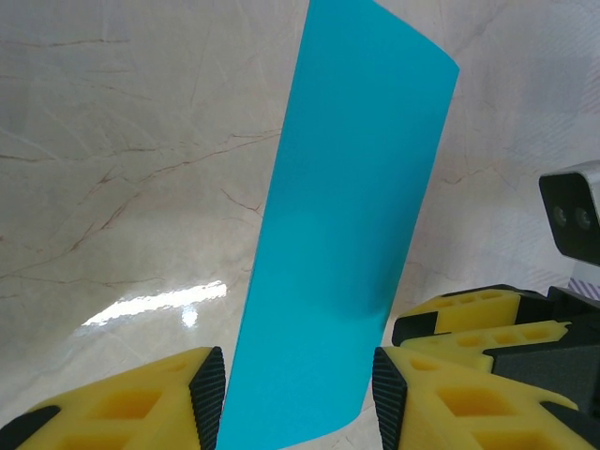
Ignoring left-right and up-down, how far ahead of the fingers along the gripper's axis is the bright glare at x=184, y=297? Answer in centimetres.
2.8 centimetres
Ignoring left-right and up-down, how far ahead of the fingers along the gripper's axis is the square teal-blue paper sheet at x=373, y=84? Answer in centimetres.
9.2 centimetres
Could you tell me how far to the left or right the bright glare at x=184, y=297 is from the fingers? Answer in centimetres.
left by 3.6 centimetres
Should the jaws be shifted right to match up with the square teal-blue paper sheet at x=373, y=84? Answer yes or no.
yes
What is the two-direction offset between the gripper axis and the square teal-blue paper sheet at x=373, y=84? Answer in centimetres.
right by 3.2 centimetres, up by 5.9 centimetres
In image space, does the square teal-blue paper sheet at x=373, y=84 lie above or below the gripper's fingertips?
above
